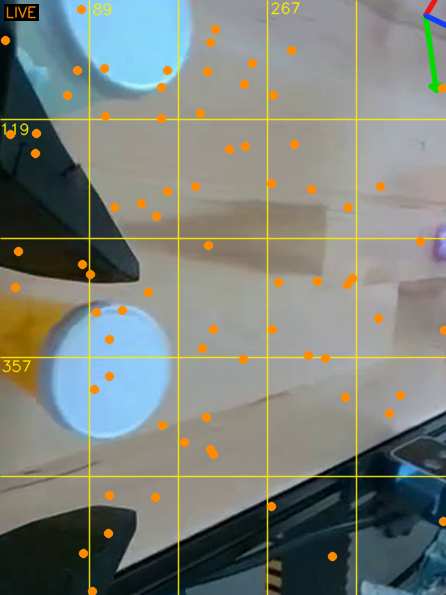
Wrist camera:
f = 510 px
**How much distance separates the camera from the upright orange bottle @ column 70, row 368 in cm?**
9.1 centimeters.

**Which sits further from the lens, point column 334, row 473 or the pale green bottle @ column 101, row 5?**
Point column 334, row 473.

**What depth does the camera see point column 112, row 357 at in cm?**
9.6 centimeters.

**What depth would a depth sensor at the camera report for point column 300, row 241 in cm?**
23.2 centimeters.

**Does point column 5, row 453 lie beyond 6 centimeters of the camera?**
Yes.

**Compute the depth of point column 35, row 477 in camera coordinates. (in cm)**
15.6 centimeters.

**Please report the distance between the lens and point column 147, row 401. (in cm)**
10.1 centimeters.

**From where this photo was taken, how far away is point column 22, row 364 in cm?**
10.3 centimeters.

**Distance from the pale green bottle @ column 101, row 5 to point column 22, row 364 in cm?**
6.7 centimeters.

